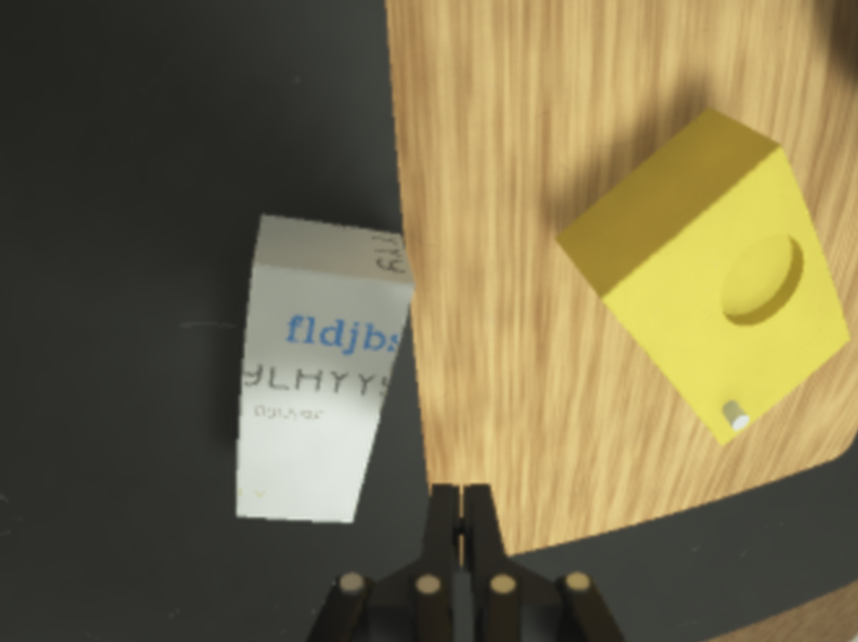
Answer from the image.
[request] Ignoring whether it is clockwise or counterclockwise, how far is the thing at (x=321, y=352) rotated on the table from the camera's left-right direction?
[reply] approximately 75°
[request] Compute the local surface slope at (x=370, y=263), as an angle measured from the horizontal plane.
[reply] approximately 90°
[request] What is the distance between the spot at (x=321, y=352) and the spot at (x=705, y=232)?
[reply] approximately 10.7 cm
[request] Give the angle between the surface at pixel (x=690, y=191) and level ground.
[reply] approximately 90°
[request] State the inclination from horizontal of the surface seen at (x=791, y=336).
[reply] approximately 0°
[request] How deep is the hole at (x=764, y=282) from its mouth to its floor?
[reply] approximately 0.6 cm
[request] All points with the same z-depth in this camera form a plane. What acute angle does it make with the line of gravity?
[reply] approximately 54°
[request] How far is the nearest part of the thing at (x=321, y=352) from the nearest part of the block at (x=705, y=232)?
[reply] approximately 4.8 cm
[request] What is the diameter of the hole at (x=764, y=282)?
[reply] approximately 3.3 cm
